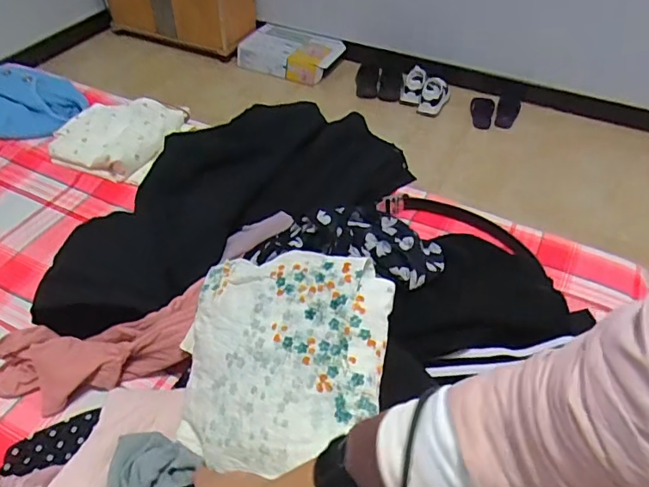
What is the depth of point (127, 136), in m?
1.138
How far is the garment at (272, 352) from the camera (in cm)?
58.1
